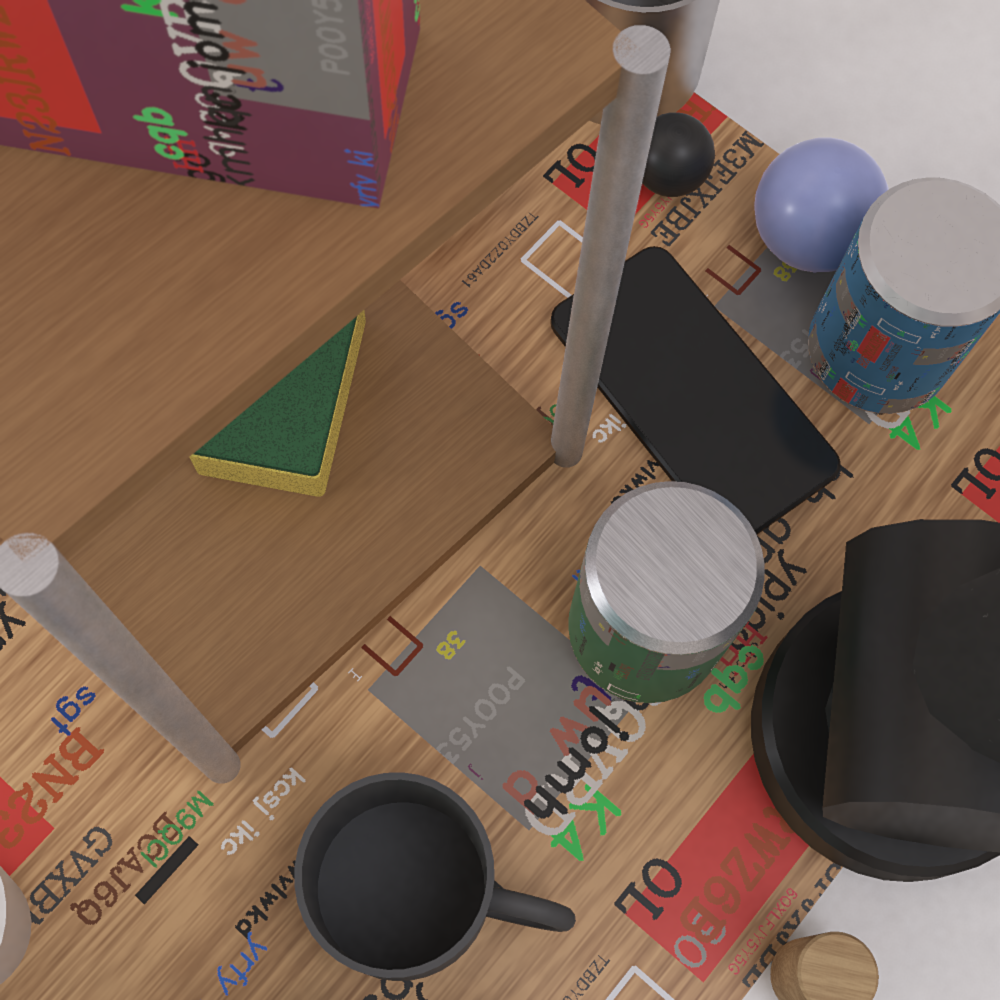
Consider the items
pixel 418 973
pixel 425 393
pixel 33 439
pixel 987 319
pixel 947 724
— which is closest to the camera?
pixel 33 439

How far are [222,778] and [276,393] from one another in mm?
177

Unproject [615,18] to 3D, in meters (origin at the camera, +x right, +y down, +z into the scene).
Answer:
(0.056, -0.232, 0.717)

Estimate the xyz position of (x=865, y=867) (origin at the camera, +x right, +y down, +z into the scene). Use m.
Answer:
(0.160, 0.161, 0.654)

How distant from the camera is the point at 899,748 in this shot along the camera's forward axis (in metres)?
0.555

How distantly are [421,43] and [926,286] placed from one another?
309 millimetres

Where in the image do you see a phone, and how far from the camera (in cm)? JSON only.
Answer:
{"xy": [704, 395], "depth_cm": 74.4}

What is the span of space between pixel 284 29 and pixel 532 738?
0.421 meters

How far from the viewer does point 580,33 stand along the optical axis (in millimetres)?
431

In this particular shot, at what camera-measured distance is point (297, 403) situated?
0.691 m

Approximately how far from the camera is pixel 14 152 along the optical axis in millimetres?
414

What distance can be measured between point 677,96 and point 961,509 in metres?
0.262

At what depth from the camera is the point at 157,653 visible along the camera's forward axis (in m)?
0.687

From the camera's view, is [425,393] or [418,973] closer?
[418,973]

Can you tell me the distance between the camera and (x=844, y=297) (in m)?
0.689

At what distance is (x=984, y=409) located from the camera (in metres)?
0.754

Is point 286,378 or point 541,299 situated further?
point 541,299

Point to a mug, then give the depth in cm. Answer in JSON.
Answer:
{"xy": [404, 879], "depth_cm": 66.9}

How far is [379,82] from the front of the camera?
14.72 inches
